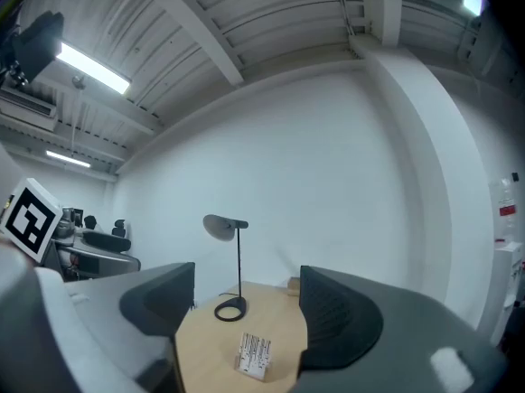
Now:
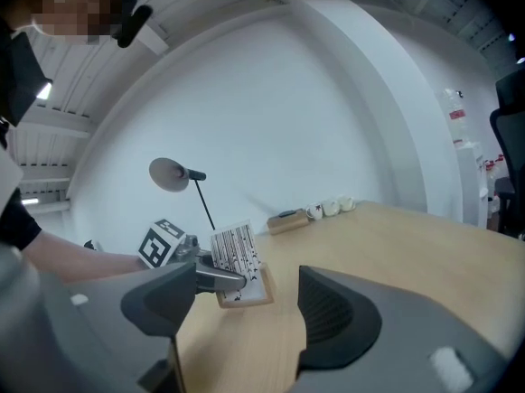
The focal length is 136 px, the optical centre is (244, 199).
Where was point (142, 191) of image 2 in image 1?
[186, 203]
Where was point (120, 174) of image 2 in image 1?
[171, 180]
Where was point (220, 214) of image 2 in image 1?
[248, 254]
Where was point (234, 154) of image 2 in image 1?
[279, 205]
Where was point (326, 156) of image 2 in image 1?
[365, 235]
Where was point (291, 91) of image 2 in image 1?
[349, 158]
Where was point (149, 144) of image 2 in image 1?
[205, 165]
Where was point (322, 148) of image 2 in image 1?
[363, 225]
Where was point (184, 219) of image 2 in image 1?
[215, 245]
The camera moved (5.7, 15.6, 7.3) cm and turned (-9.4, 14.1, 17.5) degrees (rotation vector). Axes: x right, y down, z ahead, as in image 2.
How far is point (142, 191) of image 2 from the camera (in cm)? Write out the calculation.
In image 1: (186, 203)
Lens distortion: too large to triangulate
Depth ≈ 117.0 cm
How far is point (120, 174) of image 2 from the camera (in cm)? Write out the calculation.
In image 1: (171, 180)
Lens distortion: too large to triangulate
Depth ≈ 126.4 cm
